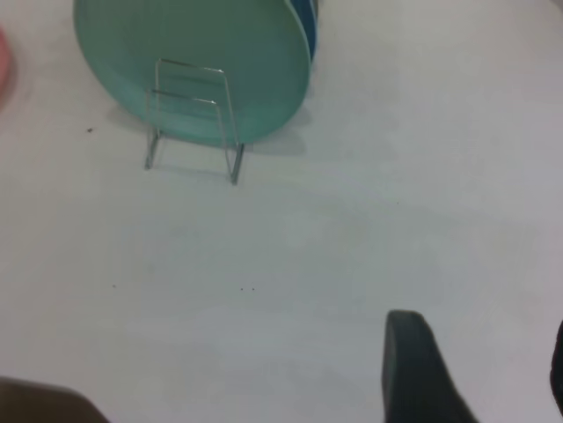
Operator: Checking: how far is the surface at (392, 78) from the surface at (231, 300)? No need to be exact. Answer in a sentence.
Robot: The segment joining the surface at (392, 78) and the surface at (231, 300) has a length of 31 cm.
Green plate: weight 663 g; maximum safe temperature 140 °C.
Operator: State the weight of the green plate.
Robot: 663 g
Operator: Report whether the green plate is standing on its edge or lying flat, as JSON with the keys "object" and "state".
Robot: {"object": "green plate", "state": "standing on its edge"}
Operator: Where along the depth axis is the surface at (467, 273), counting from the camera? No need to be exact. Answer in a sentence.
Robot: The surface at (467, 273) appears at a camera distance of 48 cm.
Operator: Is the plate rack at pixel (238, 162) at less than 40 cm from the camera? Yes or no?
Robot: No
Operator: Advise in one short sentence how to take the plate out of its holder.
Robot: Grip it gently by the rim and lift it straight up, so that it clears the wires without tipping the holder.
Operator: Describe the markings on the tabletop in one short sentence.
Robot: The pale surface is mostly plain, with a few small dark specks.
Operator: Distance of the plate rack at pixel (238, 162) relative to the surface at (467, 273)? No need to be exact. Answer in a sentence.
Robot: The distance separating the surface at (467, 273) and the plate rack at pixel (238, 162) is roughly 23 cm.
